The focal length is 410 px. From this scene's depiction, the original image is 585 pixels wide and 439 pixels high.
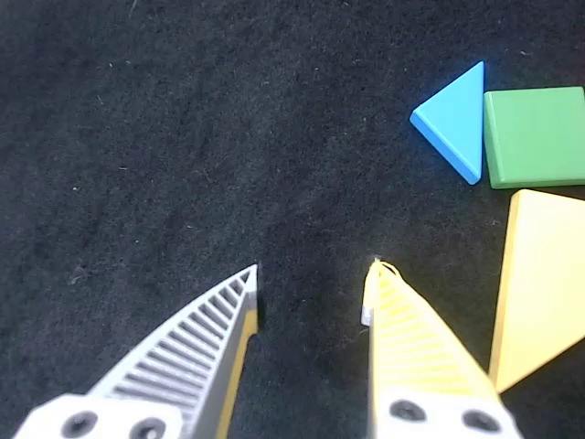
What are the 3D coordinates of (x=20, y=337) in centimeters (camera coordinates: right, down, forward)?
(-9.5, 4.5, 15.0)

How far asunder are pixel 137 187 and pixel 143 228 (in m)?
0.017

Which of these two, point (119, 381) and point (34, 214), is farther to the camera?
point (34, 214)

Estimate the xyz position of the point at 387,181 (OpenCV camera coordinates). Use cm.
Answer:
(3.8, -1.2, 15.2)

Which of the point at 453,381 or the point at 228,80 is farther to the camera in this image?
the point at 228,80

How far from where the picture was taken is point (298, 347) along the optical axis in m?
0.142

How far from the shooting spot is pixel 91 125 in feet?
0.547

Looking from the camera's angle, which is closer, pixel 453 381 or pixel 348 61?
pixel 453 381

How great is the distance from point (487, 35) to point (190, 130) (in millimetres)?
123

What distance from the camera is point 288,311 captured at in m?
0.145

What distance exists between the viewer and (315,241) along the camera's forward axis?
0.149 m

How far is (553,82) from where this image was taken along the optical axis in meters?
0.158

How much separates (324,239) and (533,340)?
73 mm

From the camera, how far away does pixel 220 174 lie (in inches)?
6.22

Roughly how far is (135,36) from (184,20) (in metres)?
0.021

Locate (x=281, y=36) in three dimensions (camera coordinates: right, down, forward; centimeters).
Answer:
(-0.1, -7.2, 17.0)

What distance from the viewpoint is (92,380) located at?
145 mm

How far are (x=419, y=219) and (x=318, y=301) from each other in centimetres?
4.6

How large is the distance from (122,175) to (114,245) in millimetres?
27

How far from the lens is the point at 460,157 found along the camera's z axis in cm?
14.5

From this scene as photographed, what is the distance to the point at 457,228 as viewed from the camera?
0.148 metres
